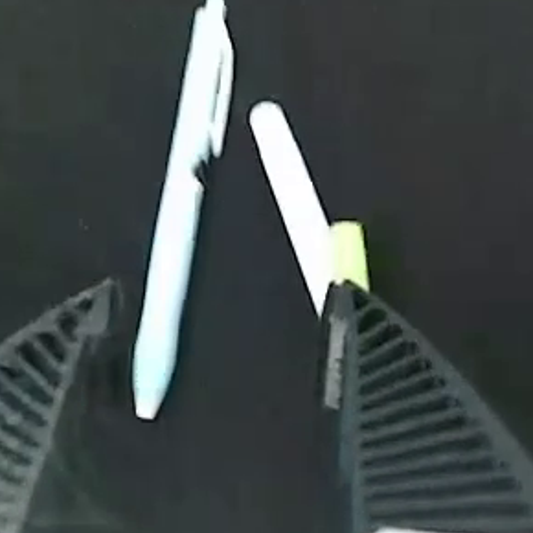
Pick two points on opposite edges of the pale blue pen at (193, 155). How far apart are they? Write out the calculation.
True size ~ 14.1 cm
Opposite edges: (145, 417), (223, 0)
Size in the image = sqrt((223 - 145)**2 + (417 - 0)**2) = 424 px
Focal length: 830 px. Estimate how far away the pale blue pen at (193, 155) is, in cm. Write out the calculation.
Depth = focal length * true size / size in the image = 830 * 14.1 / 424 = 27.6 cm
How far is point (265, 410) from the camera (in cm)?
23.7
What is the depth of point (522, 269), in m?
0.25
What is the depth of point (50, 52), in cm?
28.5
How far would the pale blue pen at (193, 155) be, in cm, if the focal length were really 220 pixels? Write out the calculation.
Depth = focal length * true size / size in the image = 220 * 14.1 / 424 = 7.3 cm
